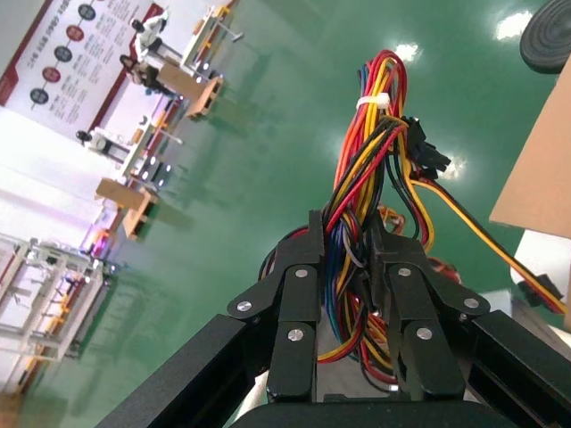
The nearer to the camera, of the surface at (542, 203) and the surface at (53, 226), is the surface at (542, 203).
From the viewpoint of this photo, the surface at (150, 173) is 6.77m away.
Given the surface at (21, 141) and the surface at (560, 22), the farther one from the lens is the surface at (21, 141).
